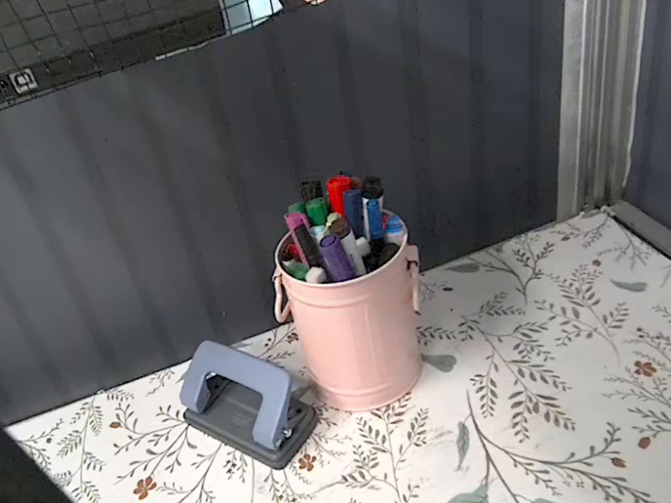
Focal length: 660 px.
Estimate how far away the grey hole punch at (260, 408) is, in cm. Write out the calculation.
Actual size: about 11.1 cm
Edges: (187, 371), (309, 434)
Apparent size = sqrt((309 - 187)^2 + (434 - 371)^2) = 137 px
Distance = focal length * actual size / apparent size = 660 * 11.1 / 137 = 53.5 cm
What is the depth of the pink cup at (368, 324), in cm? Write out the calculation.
Actual size: about 8.6 cm
Edges: (296, 324), (415, 324)
Apparent size = 415 - 296 = 119 px
Distance = focal length * actual size / apparent size = 660 * 8.6 / 119 = 47.7 cm
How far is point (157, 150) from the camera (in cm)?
56.1
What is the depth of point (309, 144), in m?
0.590
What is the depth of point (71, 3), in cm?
38.5
